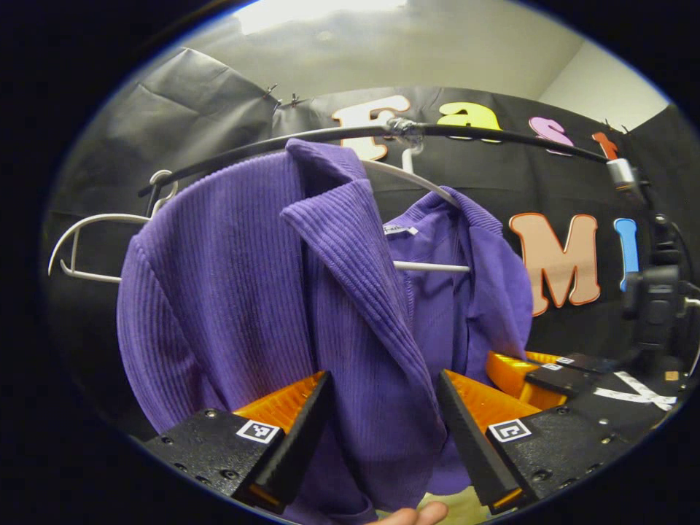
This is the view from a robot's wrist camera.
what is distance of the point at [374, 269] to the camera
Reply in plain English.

From where the picture was taken, the point at [374, 269] is about 10.1 centimeters away.

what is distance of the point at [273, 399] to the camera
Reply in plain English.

The point at [273, 399] is at a depth of 9.1 centimeters.

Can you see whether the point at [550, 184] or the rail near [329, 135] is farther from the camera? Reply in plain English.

Depth comparison of the point at [550, 184] and the rail near [329, 135]: the farther is the point at [550, 184].

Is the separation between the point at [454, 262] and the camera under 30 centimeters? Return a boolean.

True

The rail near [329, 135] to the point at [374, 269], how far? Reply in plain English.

The Euclidean distance from the rail near [329, 135] to the point at [374, 269] measures 21.0 centimeters.

